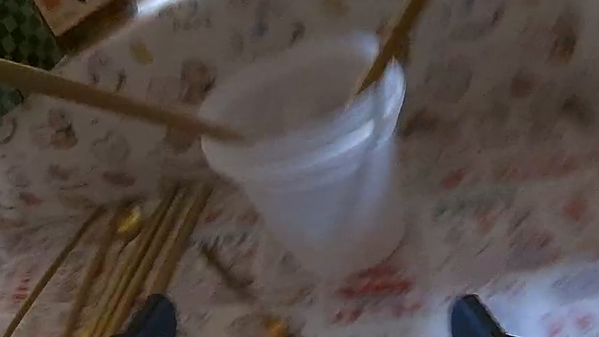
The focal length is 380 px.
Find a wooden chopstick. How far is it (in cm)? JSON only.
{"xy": [149, 111], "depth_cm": 12.0}
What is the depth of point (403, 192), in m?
0.24
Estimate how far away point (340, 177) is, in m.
0.15
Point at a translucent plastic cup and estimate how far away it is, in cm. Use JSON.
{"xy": [319, 171], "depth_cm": 14.5}
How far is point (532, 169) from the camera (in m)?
0.22
